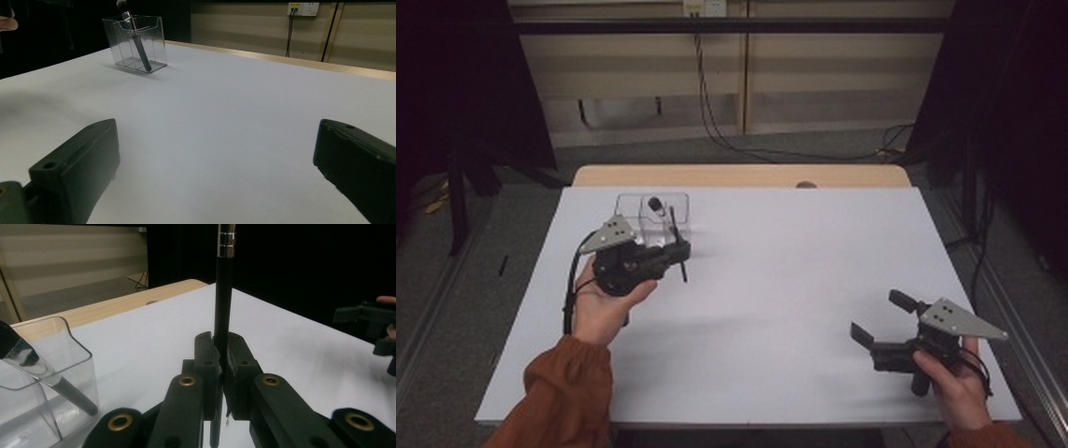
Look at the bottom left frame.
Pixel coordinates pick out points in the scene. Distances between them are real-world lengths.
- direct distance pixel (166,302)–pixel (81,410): 32.4 centimetres
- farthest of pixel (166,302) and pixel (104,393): Pixel (166,302)
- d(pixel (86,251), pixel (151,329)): 130.6 centimetres
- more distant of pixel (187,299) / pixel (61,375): Pixel (187,299)
